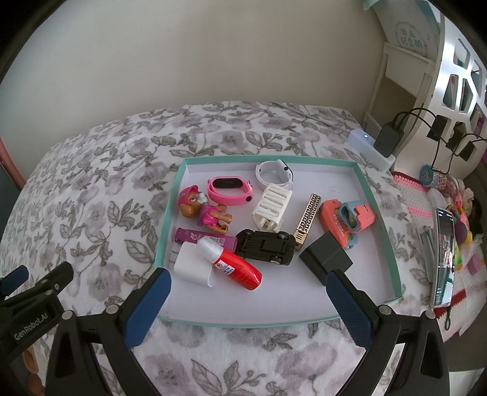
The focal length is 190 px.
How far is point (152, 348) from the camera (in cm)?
15.7
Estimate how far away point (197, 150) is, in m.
0.333
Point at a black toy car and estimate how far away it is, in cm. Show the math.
Position in the image: (273, 248)
Endpoints: (263, 261), (267, 231)
Span in pixels = √((267 - 263)² + (261 - 231)²) = 30 px
Actual span ≈ 3.3 cm
Depth = focal length · actual span / span in pixels = 190 · 3.3 / 30 = 20.9 cm
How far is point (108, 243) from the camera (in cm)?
23.1
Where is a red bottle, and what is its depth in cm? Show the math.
Position in the image: (232, 266)
Endpoints: (197, 242), (259, 283)
Span in pixels = √((259 - 197)² + (283 - 242)²) = 74 px
Actual span ≈ 7.6 cm
Depth = focal length · actual span / span in pixels = 190 · 7.6 / 74 = 19.5 cm
